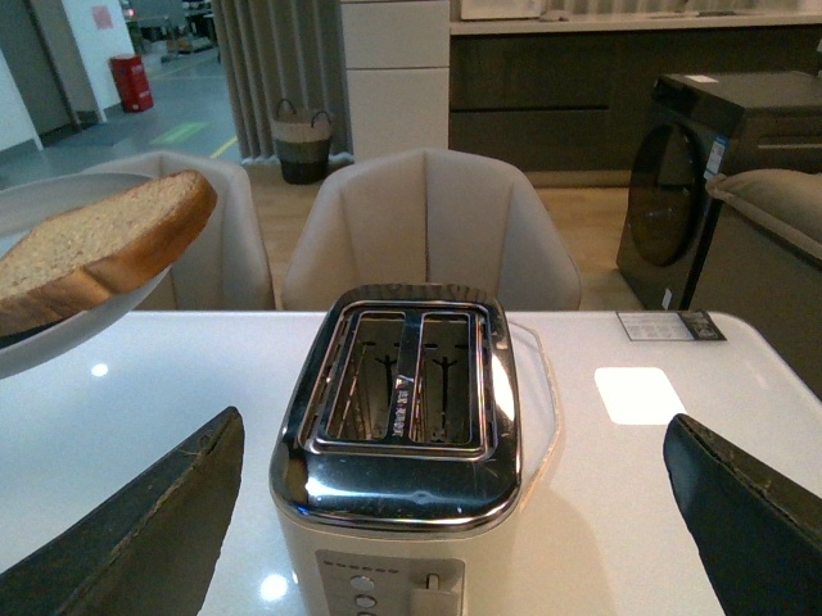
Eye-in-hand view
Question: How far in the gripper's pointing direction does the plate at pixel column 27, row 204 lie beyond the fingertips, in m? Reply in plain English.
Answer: The gripper's remaining advance to be level with the plate at pixel column 27, row 204 is 0.277 meters.

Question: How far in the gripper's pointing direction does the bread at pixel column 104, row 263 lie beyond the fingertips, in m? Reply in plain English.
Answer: The gripper's remaining advance to be level with the bread at pixel column 104, row 263 is 0.134 meters.

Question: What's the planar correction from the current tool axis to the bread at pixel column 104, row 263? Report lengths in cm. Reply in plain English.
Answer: To center the bread at pixel column 104, row 263 on the tool axis, the gripper moves 14.7 centimeters to the left and 2.6 centimeters down.

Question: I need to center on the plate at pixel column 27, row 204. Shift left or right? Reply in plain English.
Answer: With respect to the fingers, the plate at pixel column 27, row 204 is located on the left.

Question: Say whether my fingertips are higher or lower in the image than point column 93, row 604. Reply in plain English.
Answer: In the image, the fingertips appear higher than point column 93, row 604.

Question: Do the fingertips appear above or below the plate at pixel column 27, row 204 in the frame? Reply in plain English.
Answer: The fingertips appear below the plate at pixel column 27, row 204 in the frame.

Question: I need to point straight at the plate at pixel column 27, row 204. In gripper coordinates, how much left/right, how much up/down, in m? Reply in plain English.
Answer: In the end effector's frame, pointing the fingers straight at the plate at pixel column 27, row 204 calls for a shift of 0.284 meters to the left and 0.045 meters down.

